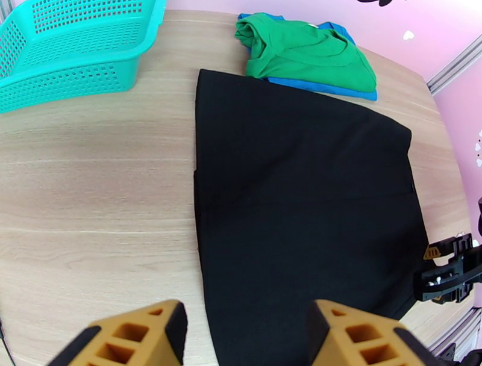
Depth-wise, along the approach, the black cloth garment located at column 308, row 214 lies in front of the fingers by 21.1 cm.
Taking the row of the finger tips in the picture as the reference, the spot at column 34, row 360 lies below it.
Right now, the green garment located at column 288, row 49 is 37.4 cm from the gripper tips.
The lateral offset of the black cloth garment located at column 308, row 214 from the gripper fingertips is 8.3 cm right.
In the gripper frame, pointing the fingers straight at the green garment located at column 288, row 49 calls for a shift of 6.9 cm right and 11.7 cm up.
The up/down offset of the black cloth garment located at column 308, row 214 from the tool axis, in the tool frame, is 9.3 cm down.
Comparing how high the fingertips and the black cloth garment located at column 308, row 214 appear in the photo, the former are lower.
